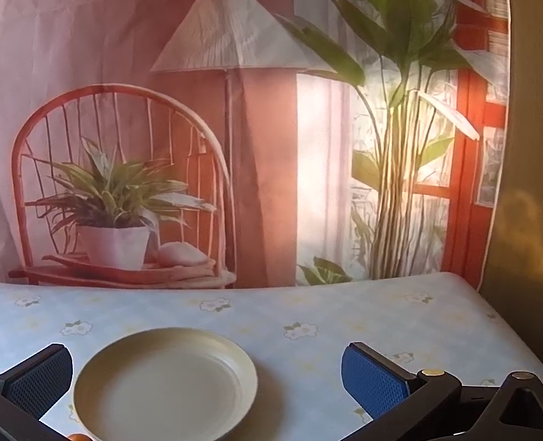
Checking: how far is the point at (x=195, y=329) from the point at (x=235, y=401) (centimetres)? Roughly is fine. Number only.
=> 11
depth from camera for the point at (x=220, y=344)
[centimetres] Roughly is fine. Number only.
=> 46
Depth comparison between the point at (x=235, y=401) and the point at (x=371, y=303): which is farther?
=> point at (x=371, y=303)
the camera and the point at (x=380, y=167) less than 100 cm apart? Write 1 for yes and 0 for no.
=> 1
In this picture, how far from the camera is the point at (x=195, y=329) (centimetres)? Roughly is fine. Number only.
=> 48
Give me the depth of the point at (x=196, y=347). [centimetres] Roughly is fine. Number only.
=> 47
